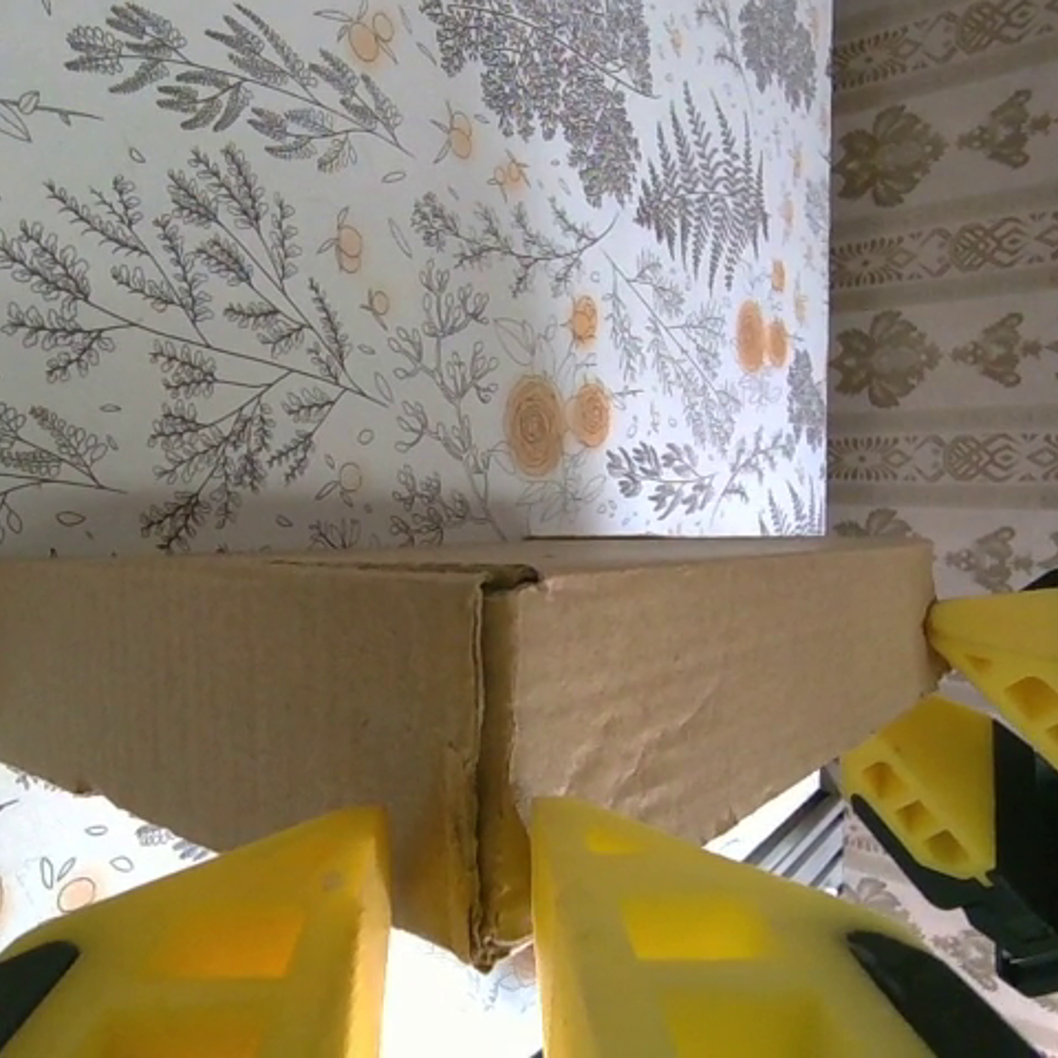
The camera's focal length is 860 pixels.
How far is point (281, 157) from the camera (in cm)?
23.4
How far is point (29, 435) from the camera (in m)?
0.19
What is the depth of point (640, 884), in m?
0.07
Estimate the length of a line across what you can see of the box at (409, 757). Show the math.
True size ≈ 16.6 cm
Endpoints: (22, 771), (854, 743)
Size in pixels = √((854 - 22)² + (771 - 743)²) = 832 px
